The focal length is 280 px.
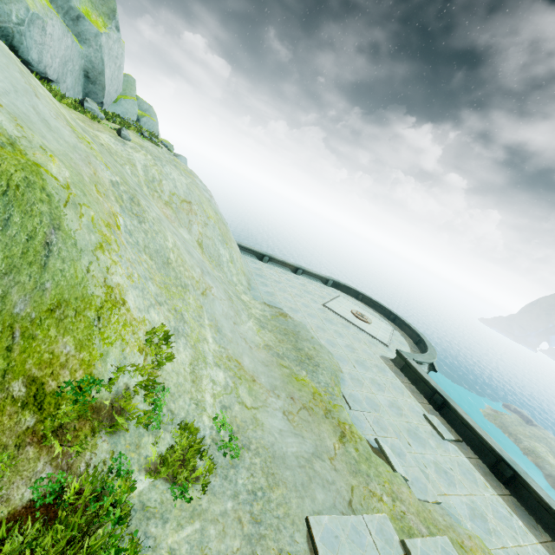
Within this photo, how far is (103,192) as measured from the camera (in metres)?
6.77

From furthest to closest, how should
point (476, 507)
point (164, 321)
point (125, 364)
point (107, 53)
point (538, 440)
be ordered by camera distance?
1. point (538, 440)
2. point (107, 53)
3. point (476, 507)
4. point (164, 321)
5. point (125, 364)

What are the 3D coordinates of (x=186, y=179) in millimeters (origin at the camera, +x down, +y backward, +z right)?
(-6124, -17266, -5638)

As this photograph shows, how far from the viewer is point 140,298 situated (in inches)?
253

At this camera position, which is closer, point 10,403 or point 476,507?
point 10,403

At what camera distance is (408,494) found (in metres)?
7.99

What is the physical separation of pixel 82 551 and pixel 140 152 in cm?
1415

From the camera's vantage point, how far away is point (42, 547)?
3.45 metres

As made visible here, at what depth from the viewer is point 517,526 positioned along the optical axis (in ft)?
31.7

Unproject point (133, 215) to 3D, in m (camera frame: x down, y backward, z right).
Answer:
(-1.76, -7.89, -4.08)

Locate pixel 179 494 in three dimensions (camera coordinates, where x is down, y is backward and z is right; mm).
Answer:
(4073, -5203, -1845)

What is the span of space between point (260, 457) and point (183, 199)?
1209 cm

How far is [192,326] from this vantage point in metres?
8.32

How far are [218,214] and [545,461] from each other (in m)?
52.2

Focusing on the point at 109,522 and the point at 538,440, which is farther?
the point at 538,440

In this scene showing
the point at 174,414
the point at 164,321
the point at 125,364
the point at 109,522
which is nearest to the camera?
the point at 109,522

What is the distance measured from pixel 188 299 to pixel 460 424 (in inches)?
563

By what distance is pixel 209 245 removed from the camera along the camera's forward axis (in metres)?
15.6

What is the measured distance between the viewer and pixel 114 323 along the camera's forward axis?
5.59 metres

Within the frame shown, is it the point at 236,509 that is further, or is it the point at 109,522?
the point at 236,509

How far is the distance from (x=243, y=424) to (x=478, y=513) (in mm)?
8904

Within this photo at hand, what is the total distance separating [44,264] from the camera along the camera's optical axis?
4.64m

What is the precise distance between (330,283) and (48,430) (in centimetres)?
2583
